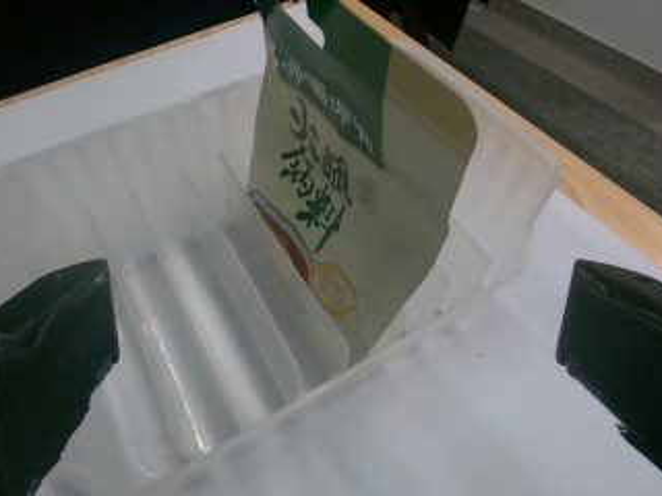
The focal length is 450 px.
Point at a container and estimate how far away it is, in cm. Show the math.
Pixel: (129, 197)
Edge pixels: (205, 96), (330, 393)
Size in pixels = √((330 − 205)² + (393 − 96)²) = 322 px
Physical size ≈ 15.3 cm
Depth = focal length × physical size ÷ size in pixels = 450 × 15.3 ÷ 322 = 21.4 cm
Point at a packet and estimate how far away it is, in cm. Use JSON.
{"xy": [367, 131], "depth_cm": 14.4}
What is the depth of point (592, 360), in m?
0.078
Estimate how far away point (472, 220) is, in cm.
24.4
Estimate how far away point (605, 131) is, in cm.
125.9
